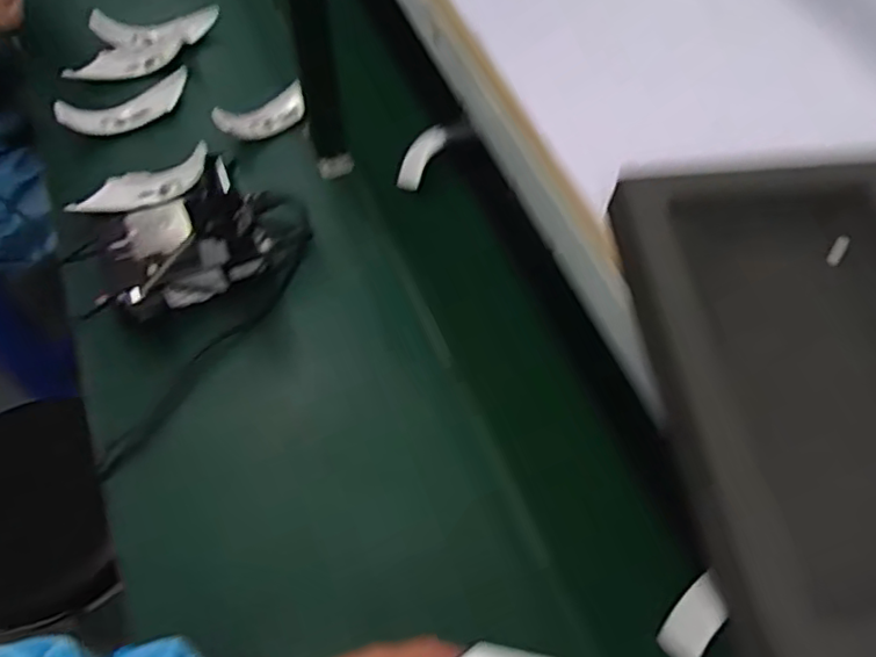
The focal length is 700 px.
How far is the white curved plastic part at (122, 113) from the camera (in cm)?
98.1
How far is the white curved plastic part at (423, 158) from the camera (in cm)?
95.9
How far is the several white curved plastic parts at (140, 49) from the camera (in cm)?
105.4
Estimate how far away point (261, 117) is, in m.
0.966
